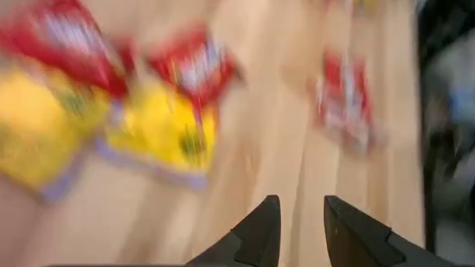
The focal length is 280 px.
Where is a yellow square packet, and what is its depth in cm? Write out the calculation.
Position in the image: (53, 111)
Opposite edges: (9, 176), (63, 74)
Apparent size = √((63 - 9)² + (176 - 74)²) = 115 px
Physical size ≈ 7.5 cm
Distance = focal length · physical size / apparent size = 280 · 7.5 / 115 = 18.3 cm
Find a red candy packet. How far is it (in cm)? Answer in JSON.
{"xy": [51, 34], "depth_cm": 19.8}
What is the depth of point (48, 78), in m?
0.190
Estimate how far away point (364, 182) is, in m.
0.324
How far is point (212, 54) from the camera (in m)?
0.267
